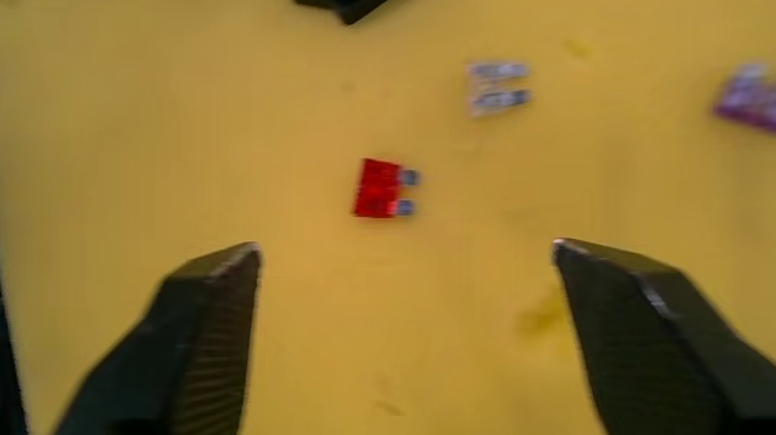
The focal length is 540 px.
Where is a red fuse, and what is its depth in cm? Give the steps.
Location: (378, 201)
Edges: (382, 217), (391, 163)
Size in the image = √((391 - 382)² + (217 - 163)²) = 55 px
Actual size ≈ 1.7 cm
Distance = focal length · actual size / size in the image = 540 · 1.7 / 55 = 16.7 cm
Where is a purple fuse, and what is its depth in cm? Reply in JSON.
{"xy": [743, 91], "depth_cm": 14.5}
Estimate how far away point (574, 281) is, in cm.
9.5
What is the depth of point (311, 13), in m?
0.205
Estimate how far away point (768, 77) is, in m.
0.145
